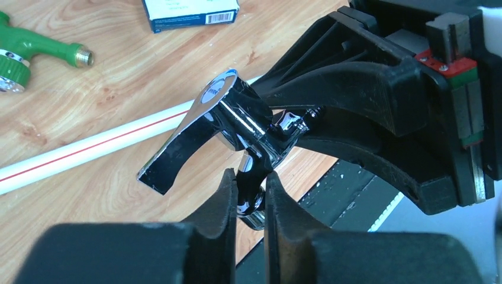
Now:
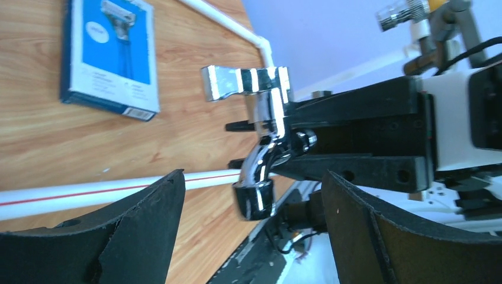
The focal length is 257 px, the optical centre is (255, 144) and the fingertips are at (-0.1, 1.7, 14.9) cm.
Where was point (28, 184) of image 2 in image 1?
[157, 109]
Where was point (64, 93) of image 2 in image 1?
[150, 23]
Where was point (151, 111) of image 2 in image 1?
[230, 10]
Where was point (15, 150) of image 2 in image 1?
[140, 85]
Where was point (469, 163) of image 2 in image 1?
out of view
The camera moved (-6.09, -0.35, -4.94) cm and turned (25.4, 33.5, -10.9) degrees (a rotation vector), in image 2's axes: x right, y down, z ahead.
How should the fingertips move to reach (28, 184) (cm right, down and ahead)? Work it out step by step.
In image 1: (157, 109)
Lens distortion: small
With the camera's turn undone = (157, 109) rotated by (-25.4, -33.5, 10.9) degrees = (-109, 192)
Shift in x = -109 - 28 = -137 px
Pixels from centre = -109 - 255 = -364 px
Depth = (focal length × move right - pixels from centre × move ahead) / shift = (257 × (-6.09) - (-364) × (-4.94)) / (-137) = (-1565.13 - 1798.16) / (-137) = -3363.29 / (-137) = 24.5 cm
Right of the camera ≈ -22.0 cm
Down from the camera ≈ 3.9 cm
Offset = (right, down, depth) - fingertips = (-22.0, 3.9, 24.5) - (-0.1, 1.7, 14.9) = (-21.9, 2.2, 9.6) cm
Would closing now pinch that exact spot? no
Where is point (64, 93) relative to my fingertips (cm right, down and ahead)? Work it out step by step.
In image 1: (150, 23)
Lens distortion: small
With the camera's turn undone = (150, 23) rotated by (-25.4, -33.5, 10.9) degrees = (-44, 79)
Shift in x = -44 - 64 = -108 px
Pixels from centre = -44 - 255 = -299 px
Depth = (focal length × move right - pixels from centre × move ahead) / shift = (257 × (-6.09) - (-299) × (-4.94)) / (-108) = (-1565.13 - 1477.06) / (-108) = -3042.19 / (-108) = 28.2 cm
Right of the camera ≈ -21.4 cm
Down from the camera ≈ -5.7 cm
Offset = (right, down, depth) - fingertips = (-21.4, -5.7, 28.2) - (-0.1, 1.7, 14.9) = (-21.3, -7.4, 13.3) cm
Would closing now pinch that exact spot? no
